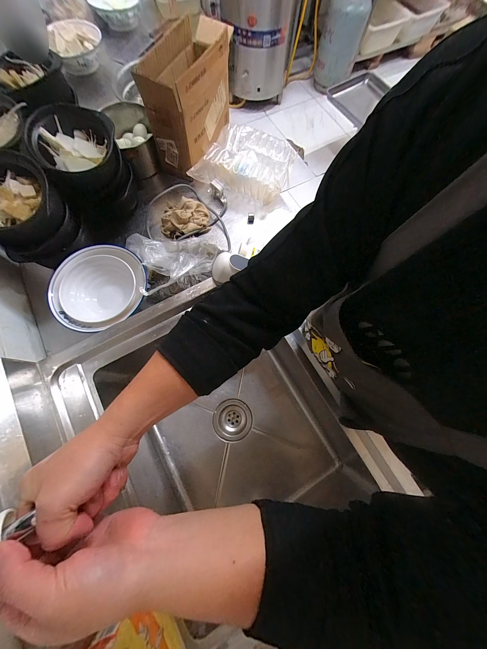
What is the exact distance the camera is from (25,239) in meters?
0.467

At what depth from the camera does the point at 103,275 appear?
56.0 cm

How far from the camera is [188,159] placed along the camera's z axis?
0.663 metres

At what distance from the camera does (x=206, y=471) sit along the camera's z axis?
0.595 metres

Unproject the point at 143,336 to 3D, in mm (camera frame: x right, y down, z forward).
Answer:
(-222, 27, 490)

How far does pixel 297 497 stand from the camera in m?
0.557

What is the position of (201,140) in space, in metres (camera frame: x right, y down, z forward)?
(-0.121, -0.535, 0.641)

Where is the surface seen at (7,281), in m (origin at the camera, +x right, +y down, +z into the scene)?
(-0.586, -0.108, 0.549)

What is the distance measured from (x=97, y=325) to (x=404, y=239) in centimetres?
58.1

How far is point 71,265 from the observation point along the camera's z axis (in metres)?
0.527

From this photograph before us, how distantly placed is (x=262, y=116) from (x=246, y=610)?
8.966 ft

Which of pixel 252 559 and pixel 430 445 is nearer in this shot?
pixel 252 559

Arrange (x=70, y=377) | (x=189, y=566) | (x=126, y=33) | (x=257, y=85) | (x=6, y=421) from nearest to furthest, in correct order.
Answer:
1. (x=189, y=566)
2. (x=6, y=421)
3. (x=70, y=377)
4. (x=126, y=33)
5. (x=257, y=85)

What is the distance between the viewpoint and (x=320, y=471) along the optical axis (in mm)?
584

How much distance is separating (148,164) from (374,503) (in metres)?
0.903

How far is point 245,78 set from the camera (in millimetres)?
1754

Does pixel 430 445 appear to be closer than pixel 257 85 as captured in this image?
Yes

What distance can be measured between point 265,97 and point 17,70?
2052 millimetres

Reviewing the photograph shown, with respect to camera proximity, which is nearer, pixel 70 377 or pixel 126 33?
pixel 70 377

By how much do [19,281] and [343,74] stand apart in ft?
9.099

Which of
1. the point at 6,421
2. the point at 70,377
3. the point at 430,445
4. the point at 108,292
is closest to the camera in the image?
the point at 430,445

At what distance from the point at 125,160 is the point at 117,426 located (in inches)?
28.02

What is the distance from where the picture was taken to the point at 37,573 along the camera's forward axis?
6.31 inches
